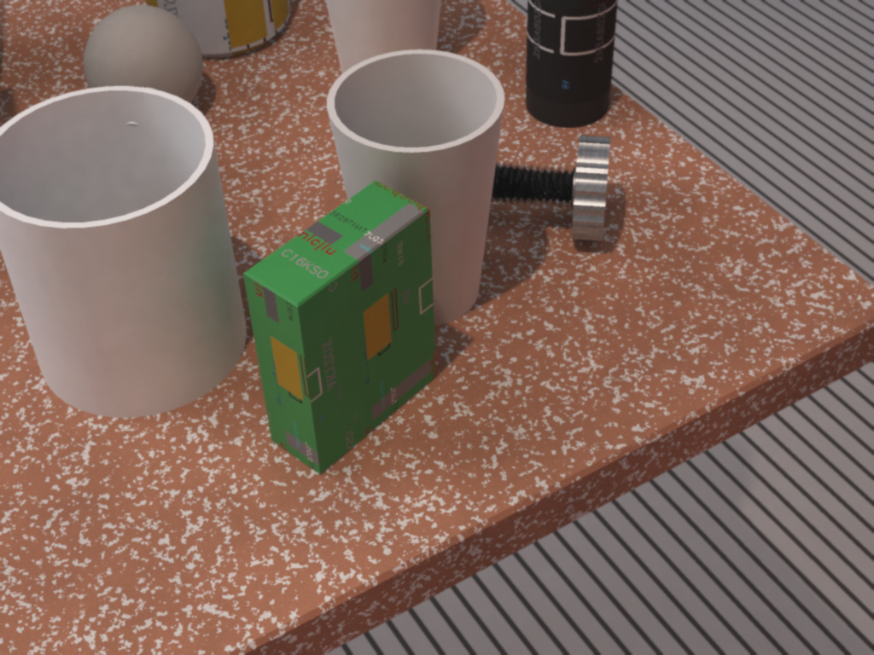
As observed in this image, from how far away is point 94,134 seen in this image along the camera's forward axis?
0.56 meters

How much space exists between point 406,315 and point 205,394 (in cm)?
9.9

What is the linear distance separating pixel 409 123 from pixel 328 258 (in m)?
0.12

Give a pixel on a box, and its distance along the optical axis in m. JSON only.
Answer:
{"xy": [345, 323], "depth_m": 0.496}

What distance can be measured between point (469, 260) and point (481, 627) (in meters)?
0.96

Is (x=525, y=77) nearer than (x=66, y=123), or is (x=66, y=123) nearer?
(x=66, y=123)

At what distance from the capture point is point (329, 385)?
50.7 cm

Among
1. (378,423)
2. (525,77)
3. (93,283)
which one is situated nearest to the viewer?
(93,283)

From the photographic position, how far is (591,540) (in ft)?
5.06

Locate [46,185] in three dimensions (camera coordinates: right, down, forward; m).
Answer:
(-0.163, -0.059, 0.561)

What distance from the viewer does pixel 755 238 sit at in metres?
0.63

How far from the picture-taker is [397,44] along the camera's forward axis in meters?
0.69

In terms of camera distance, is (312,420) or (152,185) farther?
(152,185)

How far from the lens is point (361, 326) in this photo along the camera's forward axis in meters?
0.51

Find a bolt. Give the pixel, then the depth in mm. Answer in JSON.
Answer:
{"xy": [563, 186], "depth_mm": 615}

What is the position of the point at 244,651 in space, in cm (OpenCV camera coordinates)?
(-6.8, 11.5, 47.7)

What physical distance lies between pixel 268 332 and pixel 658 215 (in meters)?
0.23

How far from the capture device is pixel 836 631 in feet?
4.75

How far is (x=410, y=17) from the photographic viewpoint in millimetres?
685
